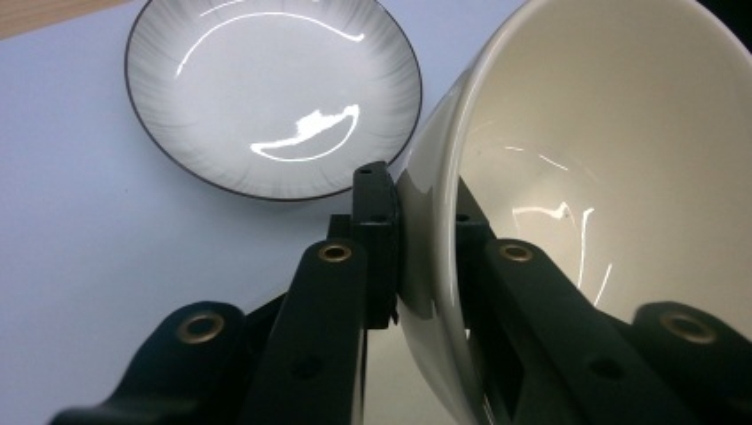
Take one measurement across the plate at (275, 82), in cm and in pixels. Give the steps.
Real size ≈ 17.3 cm
Edge pixels: (132, 100), (421, 100)
Size in pixels = 421 - 132 = 289 px
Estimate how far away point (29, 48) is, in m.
0.238
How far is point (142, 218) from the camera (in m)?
0.221
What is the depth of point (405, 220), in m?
0.091
